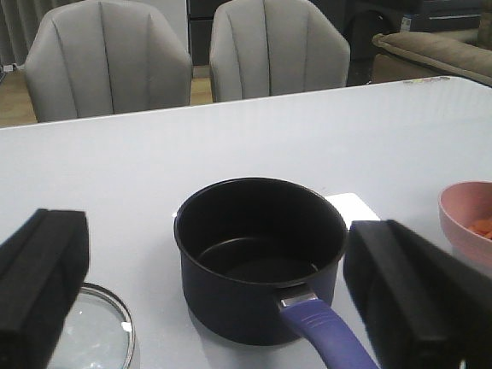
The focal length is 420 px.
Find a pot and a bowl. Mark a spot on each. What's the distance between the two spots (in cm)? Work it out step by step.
Pot: pixel (261, 241), depth ~ 51.4 cm
Bowl: pixel (464, 202), depth ~ 52.5 cm
Offset in the image plane ~ 25.7 cm
Depth offset = 52.5 - 51.4 = 1.1 cm
Total distance = sqrt(offset in the image plane**2 + depth offset**2) = sqrt(25.7**2 + 1.1**2) = 25.7 cm
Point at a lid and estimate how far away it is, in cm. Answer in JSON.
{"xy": [97, 336], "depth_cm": 40.8}
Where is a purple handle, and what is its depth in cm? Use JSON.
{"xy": [310, 318], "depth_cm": 31.0}
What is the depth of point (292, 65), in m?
1.445
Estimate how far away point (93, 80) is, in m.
1.338
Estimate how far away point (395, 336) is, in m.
0.080
